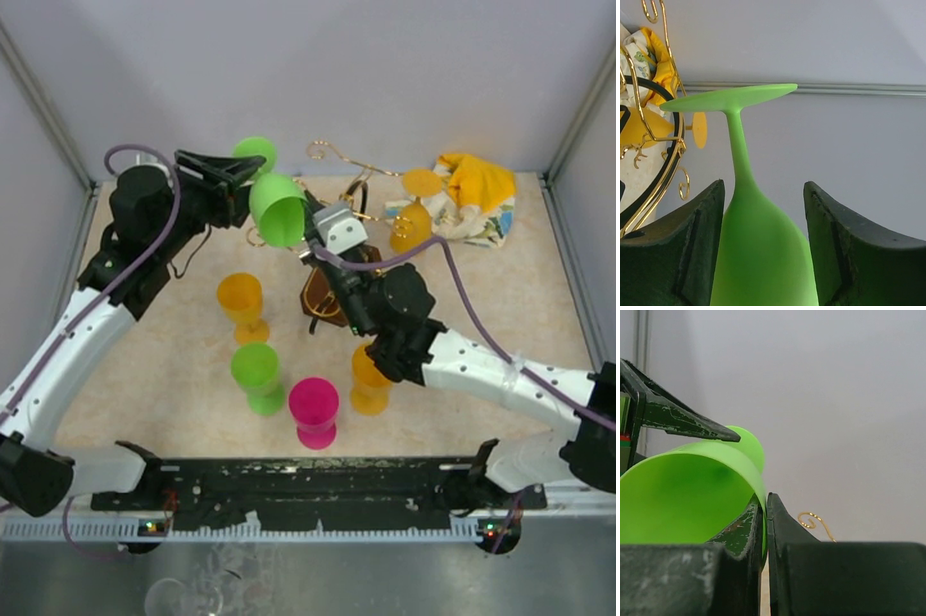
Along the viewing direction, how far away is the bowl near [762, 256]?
0.12 meters
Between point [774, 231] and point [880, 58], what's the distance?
0.74 meters
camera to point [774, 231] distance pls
0.13 meters
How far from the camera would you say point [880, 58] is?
0.73 meters
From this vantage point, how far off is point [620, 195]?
0.25 meters
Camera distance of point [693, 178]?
0.85 meters
